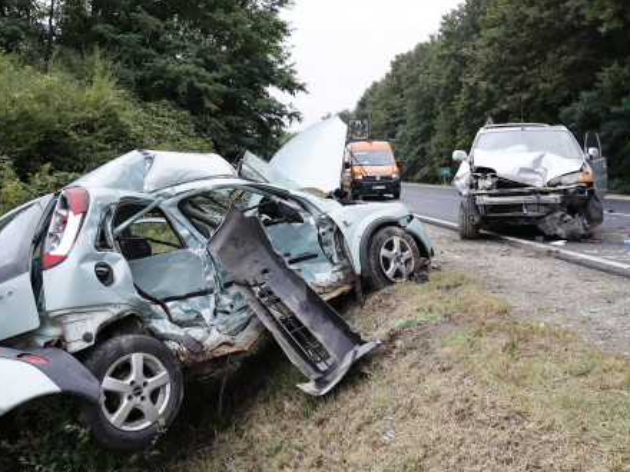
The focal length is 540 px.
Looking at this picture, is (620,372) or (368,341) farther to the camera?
(368,341)

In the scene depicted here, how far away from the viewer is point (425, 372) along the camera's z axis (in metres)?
3.49

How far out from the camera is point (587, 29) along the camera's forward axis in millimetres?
22909

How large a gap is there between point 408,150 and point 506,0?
90.0 ft

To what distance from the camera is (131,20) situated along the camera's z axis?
16.2 metres

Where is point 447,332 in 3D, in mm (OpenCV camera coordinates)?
(995, 717, 3946)

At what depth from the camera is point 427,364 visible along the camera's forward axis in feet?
11.8

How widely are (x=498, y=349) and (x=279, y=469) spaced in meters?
1.61

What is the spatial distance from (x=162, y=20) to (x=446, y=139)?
99.7 ft

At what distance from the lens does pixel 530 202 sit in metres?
7.78

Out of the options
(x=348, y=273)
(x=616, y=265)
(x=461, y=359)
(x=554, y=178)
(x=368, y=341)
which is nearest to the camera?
(x=461, y=359)

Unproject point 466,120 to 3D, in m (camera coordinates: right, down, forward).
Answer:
(10.24, -7.77, 35.11)

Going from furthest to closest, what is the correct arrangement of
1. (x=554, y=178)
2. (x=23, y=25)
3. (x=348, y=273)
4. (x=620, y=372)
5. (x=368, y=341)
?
(x=23, y=25)
(x=554, y=178)
(x=348, y=273)
(x=368, y=341)
(x=620, y=372)

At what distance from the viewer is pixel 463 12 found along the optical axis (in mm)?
44039

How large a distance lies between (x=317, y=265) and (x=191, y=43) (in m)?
13.5

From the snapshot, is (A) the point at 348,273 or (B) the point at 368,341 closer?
(B) the point at 368,341

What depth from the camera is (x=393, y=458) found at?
9.55ft

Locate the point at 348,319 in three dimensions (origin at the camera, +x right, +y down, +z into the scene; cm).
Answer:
(32, 75, 485)

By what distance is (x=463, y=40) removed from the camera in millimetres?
42289

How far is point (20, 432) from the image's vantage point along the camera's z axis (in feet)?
11.7

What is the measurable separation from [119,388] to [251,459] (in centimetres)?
110

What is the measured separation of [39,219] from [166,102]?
1187 centimetres
